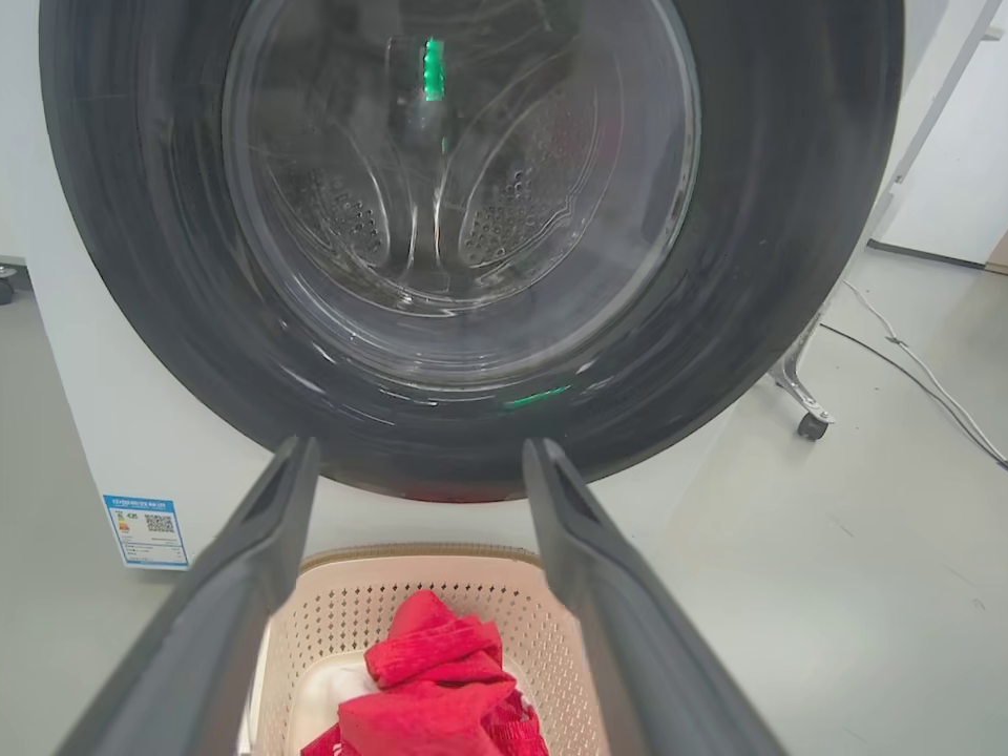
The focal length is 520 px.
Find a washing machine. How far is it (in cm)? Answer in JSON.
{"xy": [427, 232], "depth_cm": 39.3}
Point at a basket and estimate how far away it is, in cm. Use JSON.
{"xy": [358, 581], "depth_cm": 48.4}
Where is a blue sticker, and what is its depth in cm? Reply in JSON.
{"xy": [143, 518], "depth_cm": 53.7}
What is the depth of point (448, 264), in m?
0.406
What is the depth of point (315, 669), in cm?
46.7
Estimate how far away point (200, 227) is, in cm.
34.6
